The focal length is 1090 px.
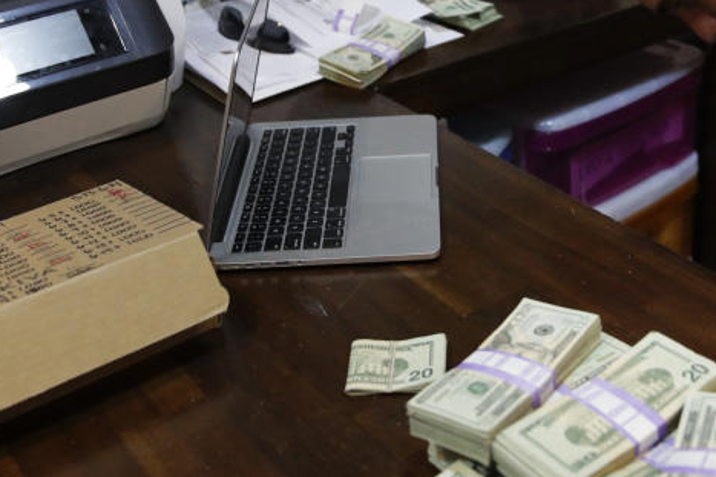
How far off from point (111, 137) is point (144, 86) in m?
0.10

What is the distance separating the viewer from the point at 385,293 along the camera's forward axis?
3.69ft

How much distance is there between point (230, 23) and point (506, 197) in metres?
0.66

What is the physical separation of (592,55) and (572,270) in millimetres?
795

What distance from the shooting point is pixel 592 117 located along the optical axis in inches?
79.4

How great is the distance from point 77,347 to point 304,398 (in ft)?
0.67

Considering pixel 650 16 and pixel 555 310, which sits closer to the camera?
pixel 555 310

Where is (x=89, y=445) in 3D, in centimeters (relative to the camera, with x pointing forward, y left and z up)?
(99, 23, -18)

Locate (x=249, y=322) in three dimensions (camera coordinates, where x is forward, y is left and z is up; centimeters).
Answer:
(111, 11, -8)

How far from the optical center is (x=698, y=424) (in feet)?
2.54

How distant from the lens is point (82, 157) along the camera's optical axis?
1.48 meters

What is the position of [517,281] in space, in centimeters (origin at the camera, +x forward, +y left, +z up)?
(110, -16, -4)

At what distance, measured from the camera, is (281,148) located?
1.41 metres

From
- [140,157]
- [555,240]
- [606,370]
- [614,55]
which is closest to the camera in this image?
[606,370]

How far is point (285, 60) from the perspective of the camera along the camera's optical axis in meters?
1.66

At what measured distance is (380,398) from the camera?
978mm

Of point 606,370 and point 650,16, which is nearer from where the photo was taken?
point 606,370

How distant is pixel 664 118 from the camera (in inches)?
86.1

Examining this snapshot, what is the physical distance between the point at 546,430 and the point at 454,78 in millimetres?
928

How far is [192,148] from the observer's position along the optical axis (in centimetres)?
147

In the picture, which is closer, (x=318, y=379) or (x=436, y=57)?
(x=318, y=379)

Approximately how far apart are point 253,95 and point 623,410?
0.89 m

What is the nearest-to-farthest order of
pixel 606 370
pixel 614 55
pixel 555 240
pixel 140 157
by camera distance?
pixel 606 370 → pixel 555 240 → pixel 140 157 → pixel 614 55
